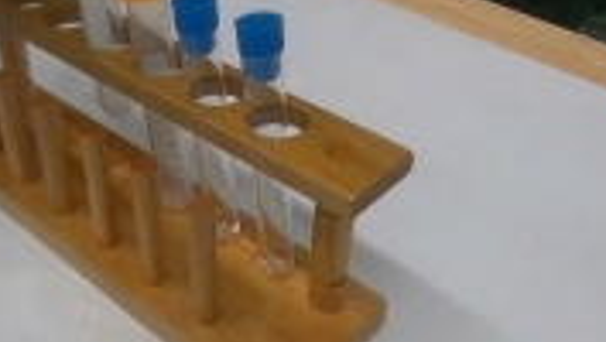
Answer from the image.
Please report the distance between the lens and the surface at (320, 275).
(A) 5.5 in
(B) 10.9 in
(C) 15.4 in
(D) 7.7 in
(B) 10.9 in
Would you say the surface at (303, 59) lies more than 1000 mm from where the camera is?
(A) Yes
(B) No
(B) No
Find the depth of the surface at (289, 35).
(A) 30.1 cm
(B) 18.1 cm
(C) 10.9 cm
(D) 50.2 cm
(D) 50.2 cm
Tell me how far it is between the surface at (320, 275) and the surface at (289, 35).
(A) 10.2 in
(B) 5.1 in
(A) 10.2 in
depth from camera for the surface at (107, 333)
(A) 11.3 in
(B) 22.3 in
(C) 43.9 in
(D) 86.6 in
(A) 11.3 in
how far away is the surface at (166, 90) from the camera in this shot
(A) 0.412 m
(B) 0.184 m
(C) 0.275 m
(C) 0.275 m
